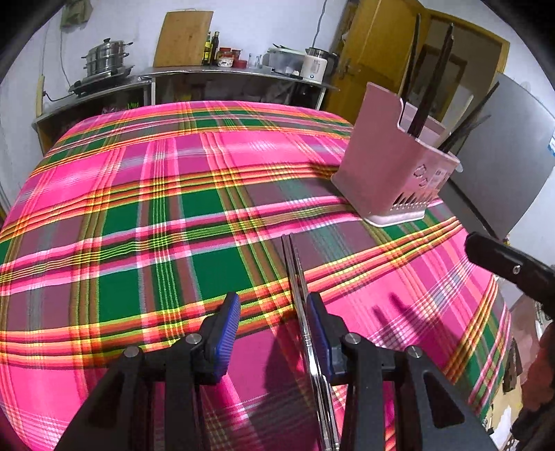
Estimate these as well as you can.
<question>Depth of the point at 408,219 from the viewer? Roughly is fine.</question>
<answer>Somewhere near 252 mm.</answer>
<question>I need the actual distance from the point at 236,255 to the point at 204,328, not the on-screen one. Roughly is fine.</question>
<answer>Best guess: 82 mm.</answer>
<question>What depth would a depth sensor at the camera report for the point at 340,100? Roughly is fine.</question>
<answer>Roughly 1256 mm.</answer>
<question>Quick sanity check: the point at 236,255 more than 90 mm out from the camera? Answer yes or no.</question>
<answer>Yes</answer>
